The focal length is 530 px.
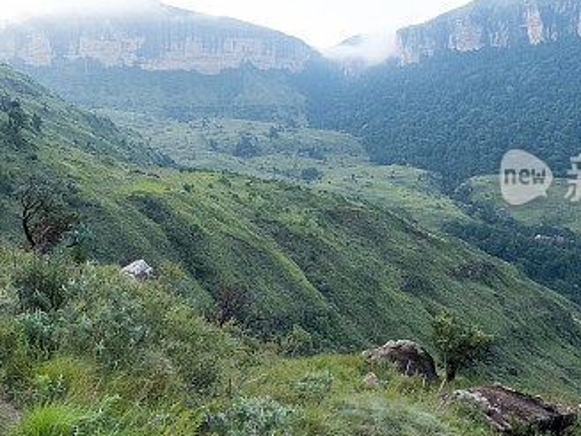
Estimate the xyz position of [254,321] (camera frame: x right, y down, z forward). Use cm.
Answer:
(-427, 998, 5328)

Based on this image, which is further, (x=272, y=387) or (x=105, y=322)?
(x=272, y=387)

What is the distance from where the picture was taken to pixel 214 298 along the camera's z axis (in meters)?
59.9

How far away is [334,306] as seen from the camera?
7344 centimetres

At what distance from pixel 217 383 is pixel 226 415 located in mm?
2651

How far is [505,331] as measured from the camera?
292 feet

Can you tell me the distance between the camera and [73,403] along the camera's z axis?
475 cm

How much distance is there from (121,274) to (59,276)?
7805 millimetres

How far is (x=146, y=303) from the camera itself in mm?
11873

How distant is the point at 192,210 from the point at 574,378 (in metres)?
58.2

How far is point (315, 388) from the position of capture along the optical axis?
37.5ft

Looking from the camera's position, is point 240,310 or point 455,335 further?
point 240,310

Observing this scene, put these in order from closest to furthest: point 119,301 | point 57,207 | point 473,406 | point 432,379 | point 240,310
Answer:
point 119,301, point 473,406, point 432,379, point 57,207, point 240,310

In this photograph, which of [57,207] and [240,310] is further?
[240,310]

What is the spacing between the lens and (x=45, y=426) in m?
4.18

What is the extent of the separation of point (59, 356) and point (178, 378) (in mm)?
1728

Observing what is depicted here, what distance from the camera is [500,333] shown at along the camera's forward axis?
85.6 m

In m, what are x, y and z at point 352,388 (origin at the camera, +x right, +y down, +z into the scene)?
(1.22, 4.00, 13.54)

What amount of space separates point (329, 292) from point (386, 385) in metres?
61.8

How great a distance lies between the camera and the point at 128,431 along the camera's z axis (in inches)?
168

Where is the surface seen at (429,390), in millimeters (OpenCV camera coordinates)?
(3586, 4819, 16661)

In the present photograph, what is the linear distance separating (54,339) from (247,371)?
5.95 meters

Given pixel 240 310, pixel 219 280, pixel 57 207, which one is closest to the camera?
pixel 57 207
